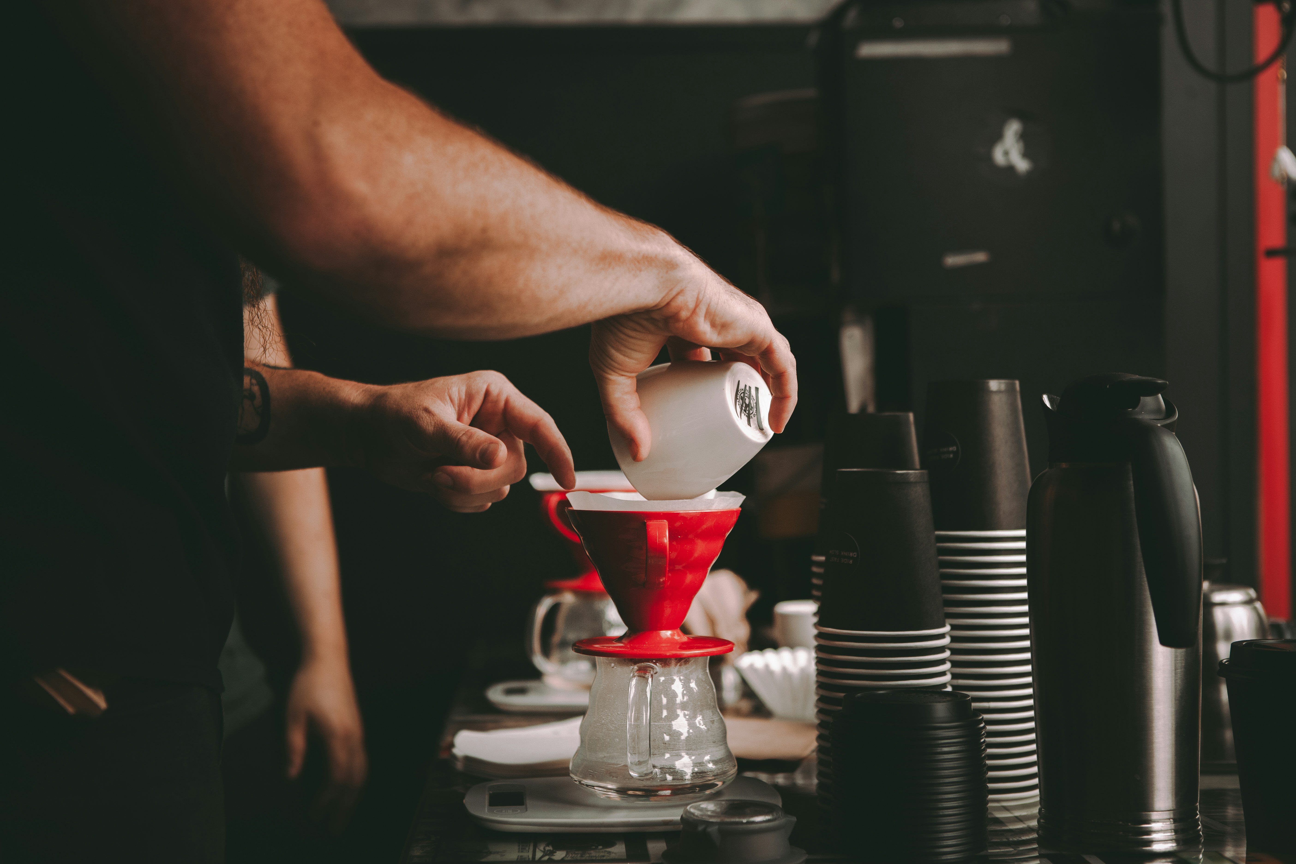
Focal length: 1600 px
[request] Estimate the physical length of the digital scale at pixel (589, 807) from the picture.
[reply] 0.198 m
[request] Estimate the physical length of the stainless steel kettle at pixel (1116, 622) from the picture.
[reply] 0.271 m
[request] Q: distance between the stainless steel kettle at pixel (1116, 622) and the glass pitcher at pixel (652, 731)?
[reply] 0.304 m
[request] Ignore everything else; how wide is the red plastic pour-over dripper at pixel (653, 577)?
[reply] 0.094 m
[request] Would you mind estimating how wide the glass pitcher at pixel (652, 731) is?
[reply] 0.094 m
